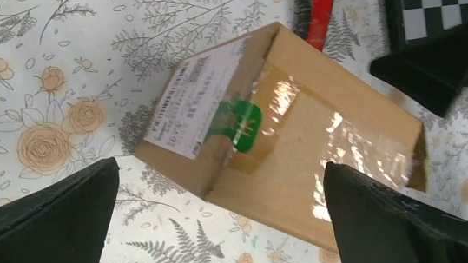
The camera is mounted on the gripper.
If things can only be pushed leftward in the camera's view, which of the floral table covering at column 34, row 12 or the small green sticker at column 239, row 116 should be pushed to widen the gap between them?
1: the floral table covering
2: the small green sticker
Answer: 1
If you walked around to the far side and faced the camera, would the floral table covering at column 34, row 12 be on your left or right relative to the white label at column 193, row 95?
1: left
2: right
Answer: 2
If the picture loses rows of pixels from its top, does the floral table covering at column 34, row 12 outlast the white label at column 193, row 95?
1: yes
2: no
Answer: 2
